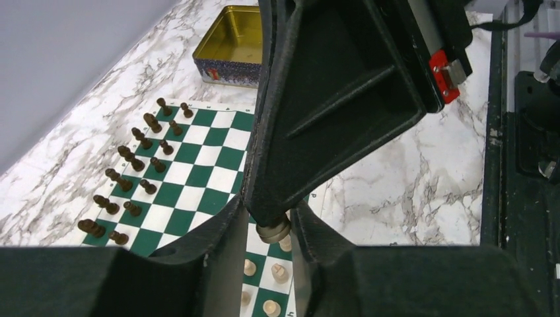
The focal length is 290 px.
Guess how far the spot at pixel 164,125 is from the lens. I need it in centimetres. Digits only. 49.4
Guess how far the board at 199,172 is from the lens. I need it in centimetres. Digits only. 43.1
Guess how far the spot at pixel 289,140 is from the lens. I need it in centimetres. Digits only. 11.2
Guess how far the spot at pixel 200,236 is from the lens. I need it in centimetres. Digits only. 8.7
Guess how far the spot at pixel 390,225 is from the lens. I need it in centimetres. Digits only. 35.8
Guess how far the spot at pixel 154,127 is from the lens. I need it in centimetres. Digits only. 47.8
